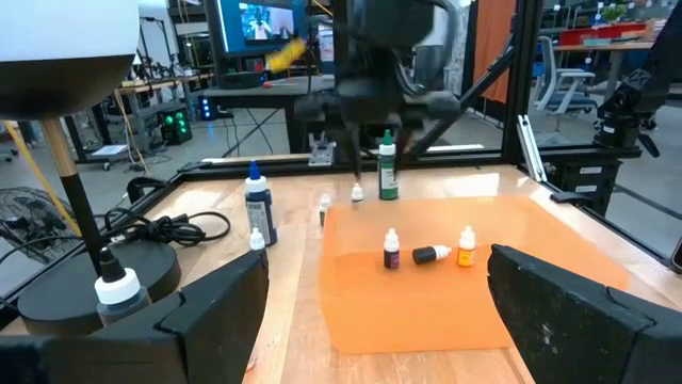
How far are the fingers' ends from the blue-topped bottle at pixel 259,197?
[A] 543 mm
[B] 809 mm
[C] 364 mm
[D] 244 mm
C

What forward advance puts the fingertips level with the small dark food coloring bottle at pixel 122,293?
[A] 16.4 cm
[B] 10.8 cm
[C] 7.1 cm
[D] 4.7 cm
B

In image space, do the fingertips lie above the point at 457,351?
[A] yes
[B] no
A

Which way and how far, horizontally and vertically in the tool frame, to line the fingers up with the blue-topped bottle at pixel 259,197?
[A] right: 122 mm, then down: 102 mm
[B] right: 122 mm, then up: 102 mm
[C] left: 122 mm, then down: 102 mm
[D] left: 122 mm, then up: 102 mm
C

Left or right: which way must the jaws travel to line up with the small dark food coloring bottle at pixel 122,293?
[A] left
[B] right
A

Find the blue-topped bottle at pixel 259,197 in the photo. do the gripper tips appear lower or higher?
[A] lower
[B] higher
A

